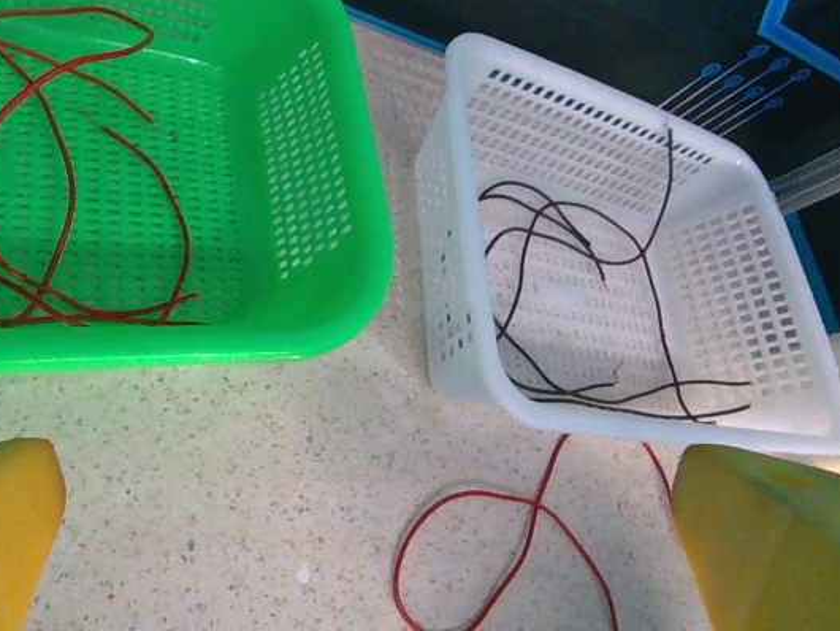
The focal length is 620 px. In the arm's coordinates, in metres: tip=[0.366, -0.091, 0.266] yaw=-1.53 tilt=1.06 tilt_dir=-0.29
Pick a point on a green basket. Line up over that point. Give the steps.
Green basket: at (325, 173)
Where the gripper would land: (98, 547)
Gap right in the picture ≈ 0.073 m
Gap up in the picture ≈ 0.191 m
Picture right, in the arm's axes = (cos(yaw), sin(yaw)) = (cos(-1.53), sin(-1.53)) = (0.041, -0.999)
Picture up, in the arm's axes = (-sin(yaw), cos(yaw)) = (0.999, 0.041)
Move = gap right · picture right + gap up · picture up = 0.073 · (0.041, -0.999) + 0.191 · (0.999, 0.041) = (0.194, -0.065) m
Target = tip + move = (0.366, -0.091) + (0.194, -0.065) = (0.560, -0.156) m
Length of the move = √(0.194² + (-0.065)²) = 0.205 m
Lined up already (within 0.02 m)? 0.205 ≥ 0.02, so no
